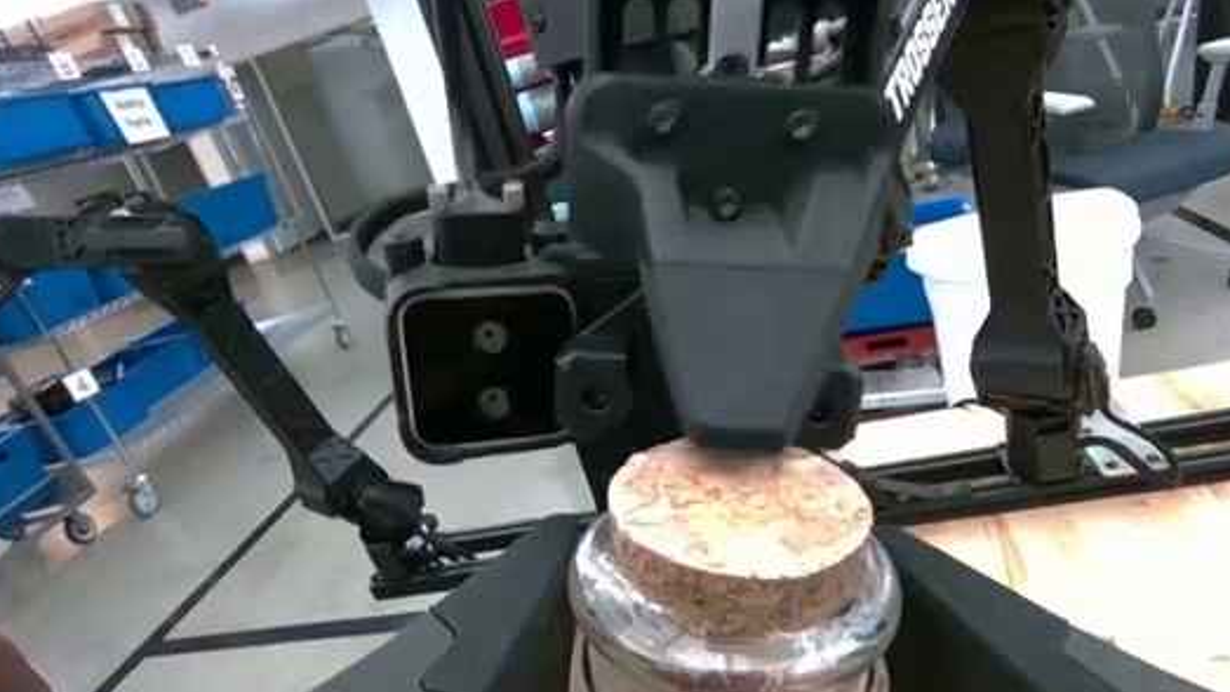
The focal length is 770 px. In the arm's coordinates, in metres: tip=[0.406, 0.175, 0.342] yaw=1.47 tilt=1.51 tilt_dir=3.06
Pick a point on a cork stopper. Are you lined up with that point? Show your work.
Cork stopper: at (739, 526)
Spot straight below the gripper: (728, 553)
Offset right in the picture ≈ 0.004 m
Offset up in the picture ≈ -0.020 m (measured parallel to the ground, though from here the point appears above the landing spot)
Picture right, in the arm's axes = (cos(yaw), sin(yaw)) = (cos(1.47), sin(1.47)) = (0.101, 0.995)
Picture up, in the arm's axes = (-sin(yaw), cos(yaw)) = (-0.995, 0.101)
Move = offset right · picture right + offset up · picture up = 0.004 · (0.101, 0.995) + (-0.020) · (-0.995, 0.101) = (0.020, 0.002) m
Goal = tip + move = (0.406, 0.175) + (0.020, 0.002) = (0.426, 0.177) m
Distance to move = √(0.020² + 0.002²) = 0.02010 m
Lined up (within 0.02 m)? 0.02010 ≥ 0.02, so no
